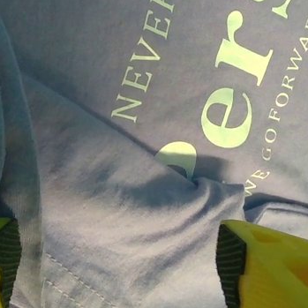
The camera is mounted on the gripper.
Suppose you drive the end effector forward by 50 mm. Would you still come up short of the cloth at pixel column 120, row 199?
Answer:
no
